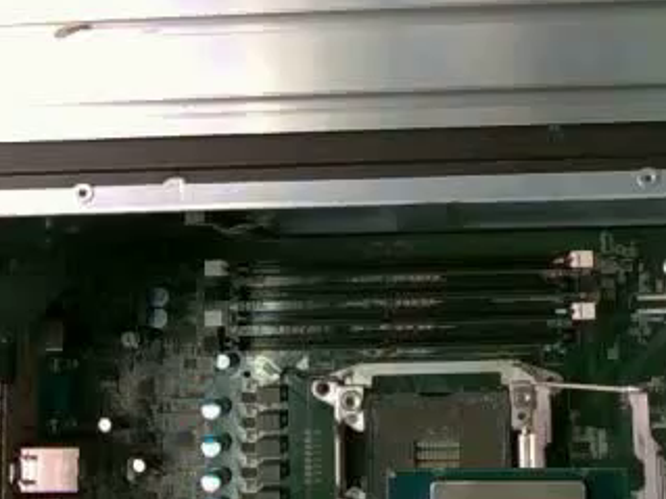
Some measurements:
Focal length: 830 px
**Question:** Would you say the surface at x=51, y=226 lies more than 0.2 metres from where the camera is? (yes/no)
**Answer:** yes

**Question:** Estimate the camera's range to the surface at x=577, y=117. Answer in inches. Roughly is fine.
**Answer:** 14 inches

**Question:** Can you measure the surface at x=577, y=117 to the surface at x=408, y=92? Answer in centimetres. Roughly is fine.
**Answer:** 8 centimetres

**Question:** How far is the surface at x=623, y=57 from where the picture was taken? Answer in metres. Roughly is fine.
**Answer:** 0.36 metres

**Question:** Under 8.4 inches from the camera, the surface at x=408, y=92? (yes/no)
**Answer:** no

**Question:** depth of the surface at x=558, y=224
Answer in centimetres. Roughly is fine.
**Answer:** 33 centimetres

